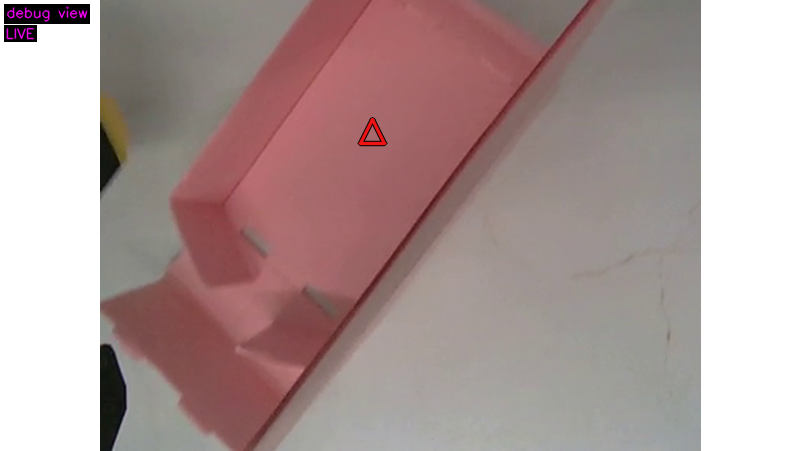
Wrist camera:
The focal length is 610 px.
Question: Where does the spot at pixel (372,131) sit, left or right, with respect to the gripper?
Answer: Left

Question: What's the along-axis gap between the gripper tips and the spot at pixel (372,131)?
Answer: 20.1 cm

